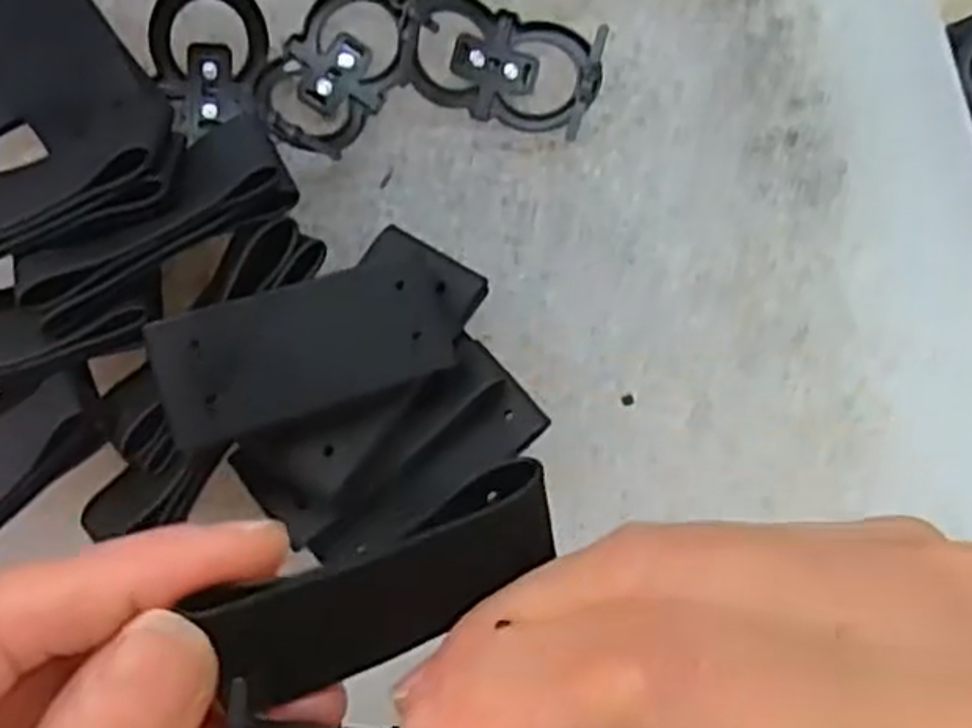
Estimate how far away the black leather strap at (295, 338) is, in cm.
20.7
